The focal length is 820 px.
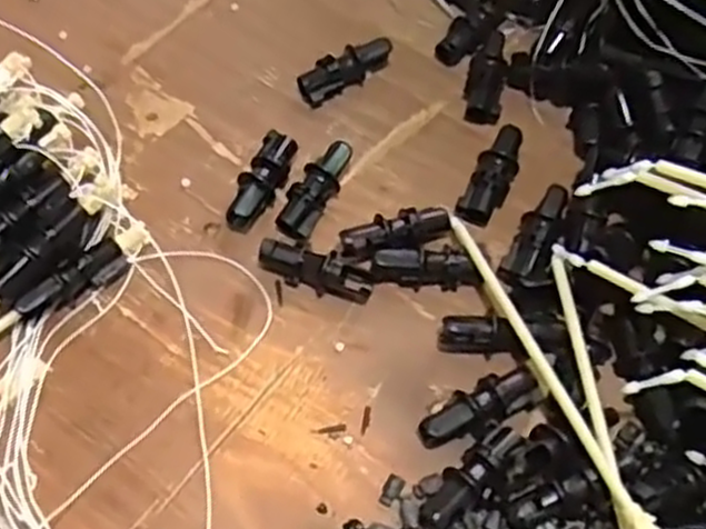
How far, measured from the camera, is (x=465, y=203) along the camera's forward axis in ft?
1.635

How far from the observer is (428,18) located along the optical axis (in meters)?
0.585

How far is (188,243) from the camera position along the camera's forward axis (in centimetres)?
48.7

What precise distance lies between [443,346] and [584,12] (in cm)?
25.0

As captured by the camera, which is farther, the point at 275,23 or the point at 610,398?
the point at 275,23

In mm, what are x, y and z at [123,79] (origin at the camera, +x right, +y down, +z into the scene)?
(-155, -125, 550)

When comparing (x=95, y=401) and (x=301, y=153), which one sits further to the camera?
(x=301, y=153)

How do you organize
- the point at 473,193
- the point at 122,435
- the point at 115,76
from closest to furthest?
the point at 122,435 → the point at 473,193 → the point at 115,76

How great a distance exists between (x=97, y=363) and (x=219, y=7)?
277 millimetres

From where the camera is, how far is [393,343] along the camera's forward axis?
1.520 feet

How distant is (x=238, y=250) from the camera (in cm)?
48.7

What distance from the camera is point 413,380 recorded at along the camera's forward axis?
1.485ft

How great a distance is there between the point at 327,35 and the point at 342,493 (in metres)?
0.316

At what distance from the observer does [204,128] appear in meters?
0.533

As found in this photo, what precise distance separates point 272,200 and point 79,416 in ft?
0.553

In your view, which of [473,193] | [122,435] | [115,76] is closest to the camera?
[122,435]

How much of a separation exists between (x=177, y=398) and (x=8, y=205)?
146 mm

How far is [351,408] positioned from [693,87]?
10.81 inches

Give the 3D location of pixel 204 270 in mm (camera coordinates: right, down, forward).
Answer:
(-87, 4, 477)

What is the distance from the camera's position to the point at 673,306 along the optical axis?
1.356 feet

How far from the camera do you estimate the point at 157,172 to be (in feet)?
1.690

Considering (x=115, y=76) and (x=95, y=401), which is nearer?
(x=95, y=401)

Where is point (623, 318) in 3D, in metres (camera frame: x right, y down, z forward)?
(0.151, 0.030, 0.468)
